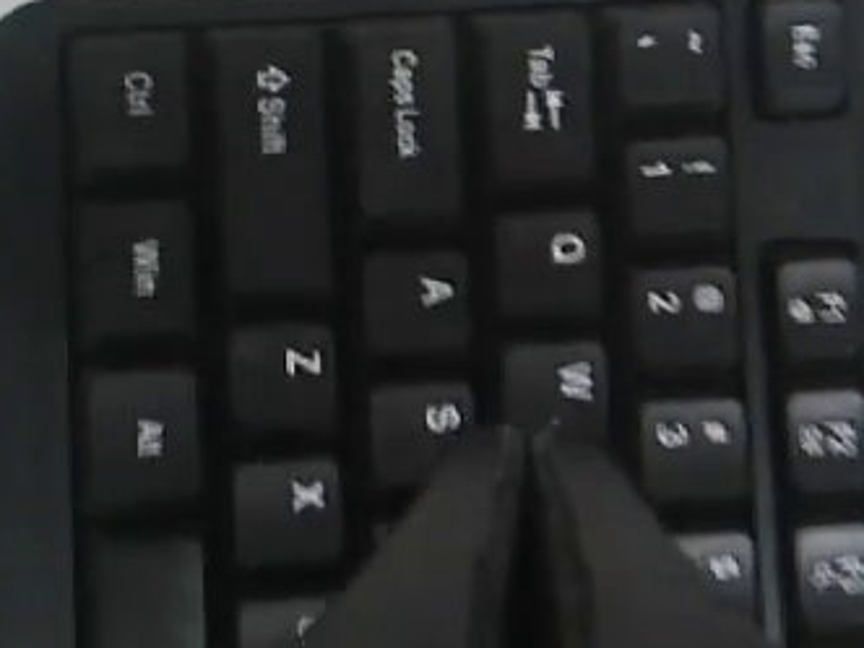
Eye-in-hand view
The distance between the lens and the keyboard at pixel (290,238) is 0.181m.
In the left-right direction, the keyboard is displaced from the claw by 0.032m to the left.
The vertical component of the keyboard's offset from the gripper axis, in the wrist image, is 0.009m up.
